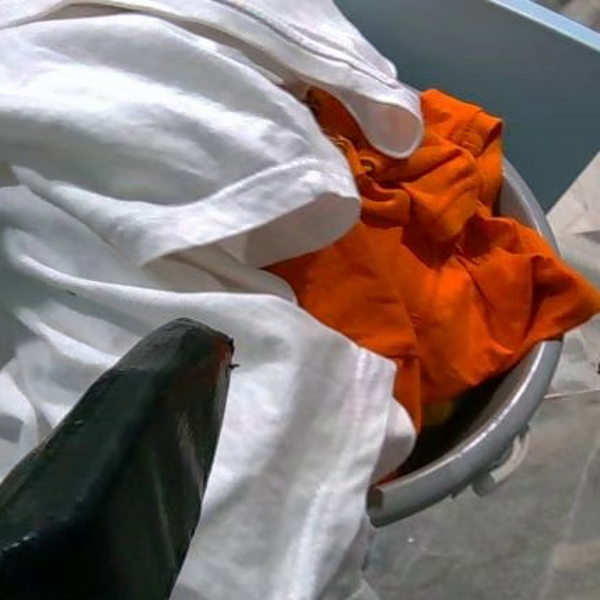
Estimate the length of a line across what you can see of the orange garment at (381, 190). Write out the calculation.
Actual size ~ 17.2 cm
Endpoints: (318, 91), (498, 372)
Apparent size = sqrt((498 - 318)**2 + (372 - 91)**2) = 334 px
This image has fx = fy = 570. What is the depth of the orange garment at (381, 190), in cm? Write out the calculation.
Distance from the camera = focal length * actual size / apparent size = 570 * 17.2 / 334 = 29.4 cm
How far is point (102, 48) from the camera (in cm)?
19.4
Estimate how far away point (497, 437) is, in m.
0.269
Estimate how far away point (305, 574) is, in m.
0.183
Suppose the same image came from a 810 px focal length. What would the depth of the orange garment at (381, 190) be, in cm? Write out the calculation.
Distance from the camera = focal length * actual size / apparent size = 810 * 17.2 / 334 = 41.7 cm
